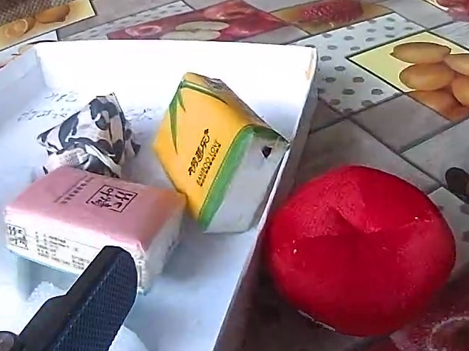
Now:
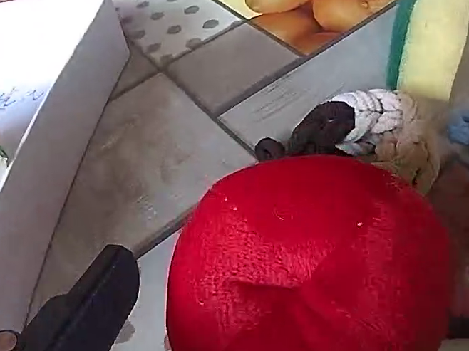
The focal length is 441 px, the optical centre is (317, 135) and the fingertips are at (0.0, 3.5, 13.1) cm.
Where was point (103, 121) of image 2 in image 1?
[309, 147]
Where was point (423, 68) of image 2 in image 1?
out of view
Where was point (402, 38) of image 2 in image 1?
out of view
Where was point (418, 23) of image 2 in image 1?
out of view
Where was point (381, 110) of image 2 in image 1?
out of view
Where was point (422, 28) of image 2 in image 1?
out of view
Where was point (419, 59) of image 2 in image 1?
out of view
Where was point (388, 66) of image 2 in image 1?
out of view
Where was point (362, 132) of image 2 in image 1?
out of view
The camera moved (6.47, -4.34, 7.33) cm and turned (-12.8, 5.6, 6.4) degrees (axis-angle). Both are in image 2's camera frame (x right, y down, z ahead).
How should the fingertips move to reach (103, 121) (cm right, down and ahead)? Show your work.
Match in image 1: (309, 147)
Lens distortion: too large to triangulate
Estimated depth ≈ 18.5 cm
Right of the camera ≈ -9.8 cm
Down from the camera ≈ -0.6 cm
From the fingertips = (right, down, depth) − fingertips = (-9.8, -0.6, 18.5) − (0.0, 3.5, 13.1) = (-9.8, -4.1, 5.4) cm
Between the fingers? no
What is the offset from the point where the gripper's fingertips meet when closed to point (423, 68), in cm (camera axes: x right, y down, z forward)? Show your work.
Match in image 1: out of view, so can't triangulate
Estimated depth ≈ 17.2 cm
Right of the camera = (x − centre x) × depth ÷ focal length = (423 − 317) × 17.2 ÷ 441 = 4.1 cm
Down from the camera = (y − centre y) × depth ÷ focal length = (68 − 135) × 17.2 ÷ 441 = -2.6 cm
From the fingertips = (right, down, depth) − fingertips = (4.1, -2.6, 17.2) − (0.0, 3.5, 13.1) = (4.1, -6.1, 4.1) cm
Between the fingers? no
